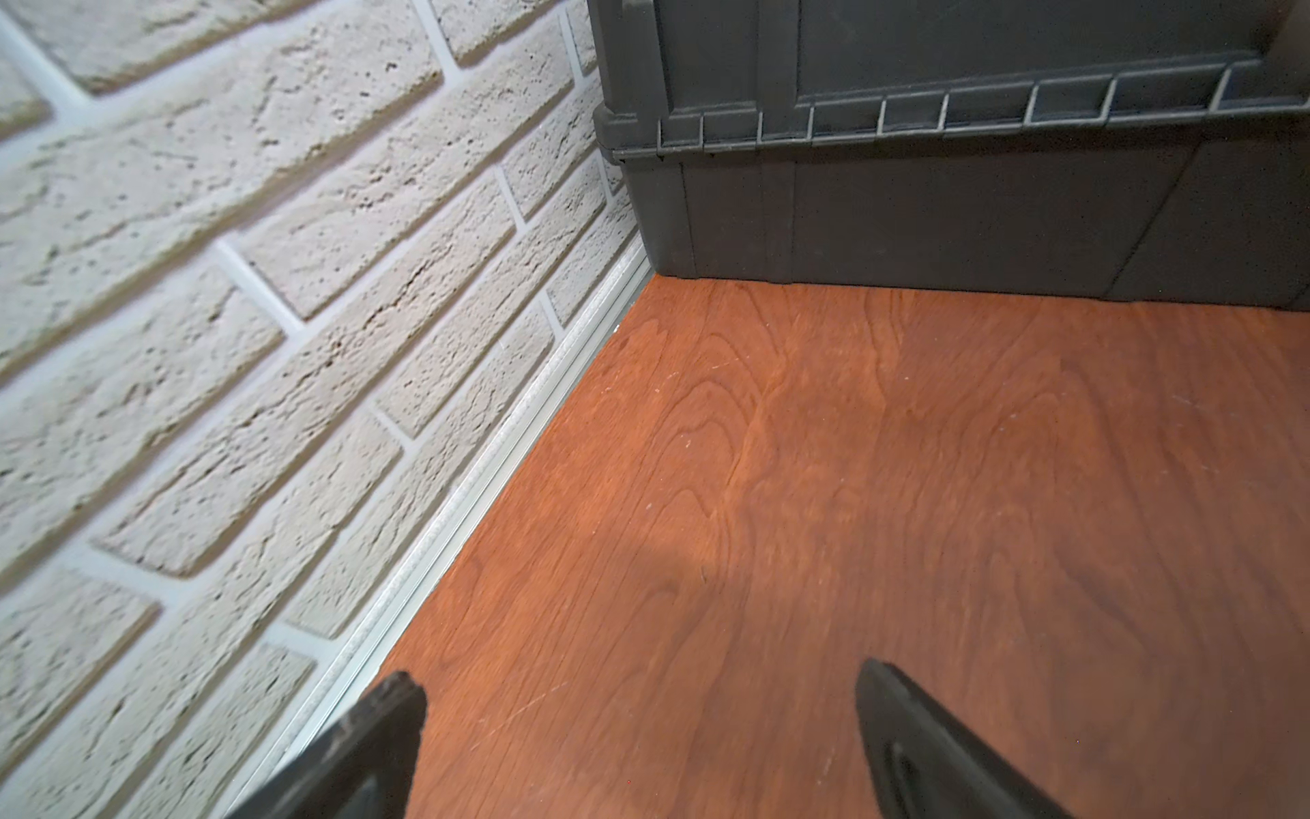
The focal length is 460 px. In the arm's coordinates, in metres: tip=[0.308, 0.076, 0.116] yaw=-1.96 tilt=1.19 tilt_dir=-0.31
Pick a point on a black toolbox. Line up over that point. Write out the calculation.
Black toolbox: pixel (1007, 146)
Going straight down, the gripper lands at: (707, 754)
Gap right in the picture ≈ 0.173 m
Gap up in the picture ≈ 0.209 m
Picture right, in the arm's axes = (cos(yaw), sin(yaw)) = (cos(-1.96), sin(-1.96)) = (-0.379, -0.925)
Picture up, in the arm's axes = (-sin(yaw), cos(yaw)) = (0.925, -0.379)
Move = gap right × picture right + gap up × picture up = 0.173 × (-0.379, -0.925) + 0.209 × (0.925, -0.379) = (0.128, -0.239) m
New position = tip + move = (0.308, 0.076) + (0.128, -0.239) = (0.436, -0.163) m
Length of the move = √(0.128² + (-0.239)²) = 0.271 m
Lined up already (within 0.02 m)? 0.271 ≥ 0.02, so no
